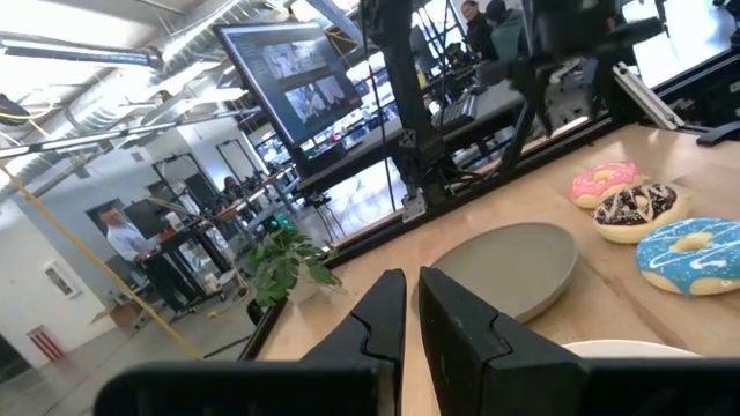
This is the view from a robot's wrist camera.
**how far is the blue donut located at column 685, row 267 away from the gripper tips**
11.5 inches

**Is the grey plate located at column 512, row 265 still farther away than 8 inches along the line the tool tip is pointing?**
yes

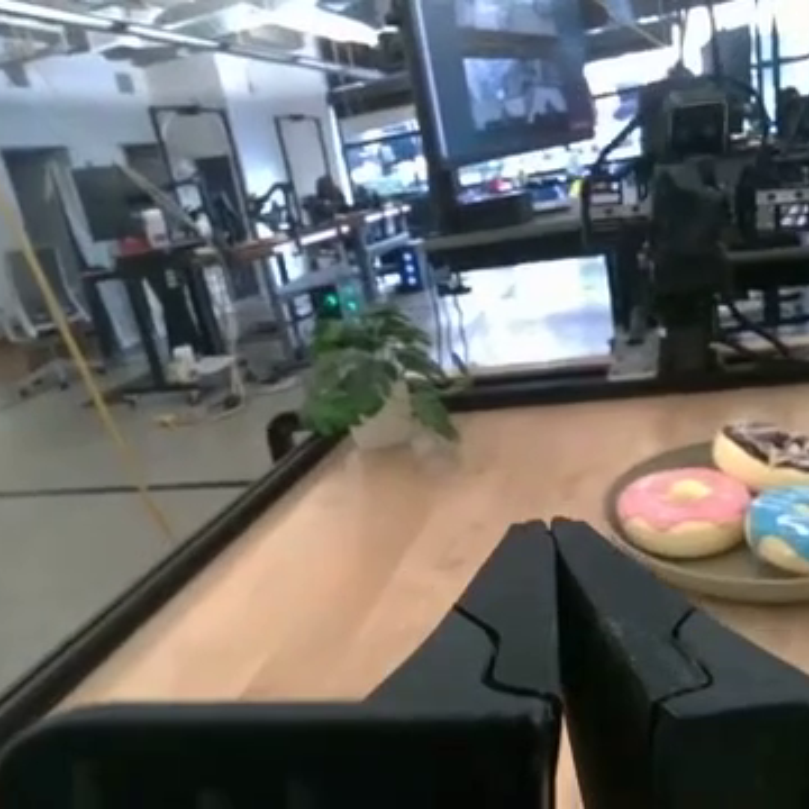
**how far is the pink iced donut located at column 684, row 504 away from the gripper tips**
14.3 inches

